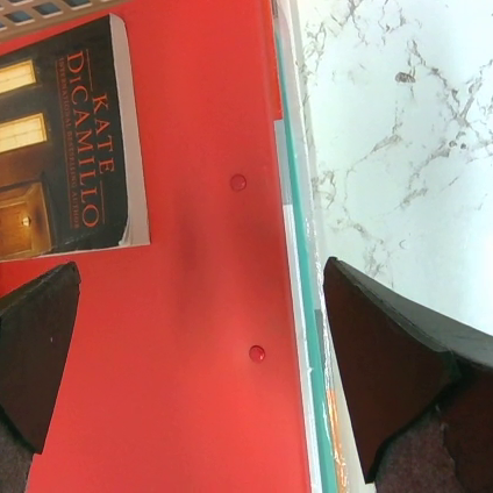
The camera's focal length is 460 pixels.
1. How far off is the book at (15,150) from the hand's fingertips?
17.9 cm
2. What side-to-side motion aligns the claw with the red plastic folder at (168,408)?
1.8 cm left
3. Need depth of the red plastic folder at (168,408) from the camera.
25.0 cm
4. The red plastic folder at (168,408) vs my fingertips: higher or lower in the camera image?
lower
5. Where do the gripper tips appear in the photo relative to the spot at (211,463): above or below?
above
